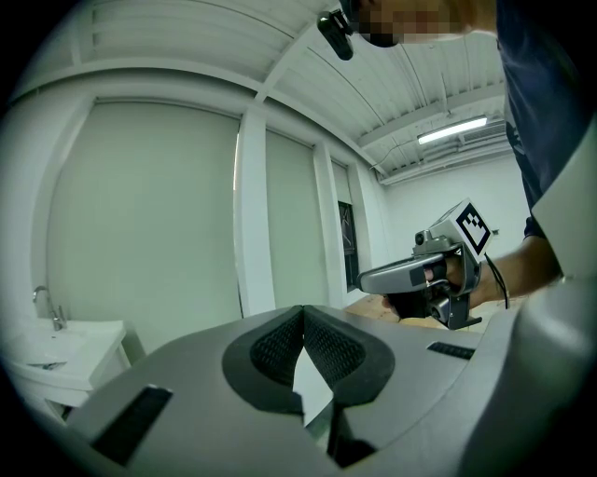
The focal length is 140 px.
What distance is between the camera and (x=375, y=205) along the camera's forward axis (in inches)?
94.39

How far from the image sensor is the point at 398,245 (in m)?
2.81

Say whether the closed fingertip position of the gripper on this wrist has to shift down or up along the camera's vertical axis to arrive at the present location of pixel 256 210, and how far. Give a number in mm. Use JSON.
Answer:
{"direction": "up", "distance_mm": 262}

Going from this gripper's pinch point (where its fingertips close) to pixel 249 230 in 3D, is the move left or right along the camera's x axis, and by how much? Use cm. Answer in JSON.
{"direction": "left", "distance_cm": 35.2}

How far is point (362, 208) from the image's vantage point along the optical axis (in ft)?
6.93

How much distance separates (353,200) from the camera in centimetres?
221.5

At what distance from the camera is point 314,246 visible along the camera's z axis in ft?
5.05

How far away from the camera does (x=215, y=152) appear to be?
958mm

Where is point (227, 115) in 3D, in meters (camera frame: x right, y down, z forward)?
(-0.692, -1.185, 1.012)

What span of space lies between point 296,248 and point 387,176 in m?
2.97

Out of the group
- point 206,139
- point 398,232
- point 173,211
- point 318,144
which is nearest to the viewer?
point 173,211

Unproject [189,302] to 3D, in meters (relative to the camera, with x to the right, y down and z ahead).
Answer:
(-0.716, 0.421, 0.743)

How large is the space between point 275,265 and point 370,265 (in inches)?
61.59

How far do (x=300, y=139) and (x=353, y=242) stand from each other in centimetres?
171.1

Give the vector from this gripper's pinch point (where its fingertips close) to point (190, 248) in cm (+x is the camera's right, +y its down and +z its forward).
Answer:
(-72.6, 1.2, 69.1)

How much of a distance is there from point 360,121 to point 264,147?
152.5cm

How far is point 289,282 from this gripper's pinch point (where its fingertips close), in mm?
1229

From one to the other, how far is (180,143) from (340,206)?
208.9 cm

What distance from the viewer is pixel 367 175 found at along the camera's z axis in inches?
95.05

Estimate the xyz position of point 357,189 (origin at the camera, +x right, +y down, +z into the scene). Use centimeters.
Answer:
(96.6, -80.7, 215.0)

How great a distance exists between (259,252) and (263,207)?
347mm

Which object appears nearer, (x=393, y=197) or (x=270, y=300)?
(x=270, y=300)

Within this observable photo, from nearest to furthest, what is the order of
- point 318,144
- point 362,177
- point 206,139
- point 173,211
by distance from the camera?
point 173,211
point 206,139
point 318,144
point 362,177

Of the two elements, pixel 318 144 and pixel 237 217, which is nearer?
pixel 237 217

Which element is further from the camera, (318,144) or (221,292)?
(318,144)

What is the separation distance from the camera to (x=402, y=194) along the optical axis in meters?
2.72

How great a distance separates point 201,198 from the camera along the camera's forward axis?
877mm
